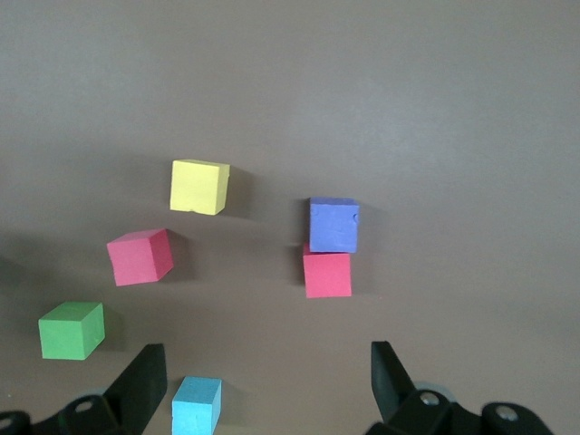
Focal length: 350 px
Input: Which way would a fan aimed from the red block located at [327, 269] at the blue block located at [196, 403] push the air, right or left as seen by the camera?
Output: Left
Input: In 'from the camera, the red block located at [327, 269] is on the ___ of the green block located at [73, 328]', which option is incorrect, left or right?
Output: Left
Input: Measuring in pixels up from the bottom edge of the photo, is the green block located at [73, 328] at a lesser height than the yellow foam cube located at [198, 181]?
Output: Yes
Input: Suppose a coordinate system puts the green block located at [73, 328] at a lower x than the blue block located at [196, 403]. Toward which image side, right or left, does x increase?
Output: Right
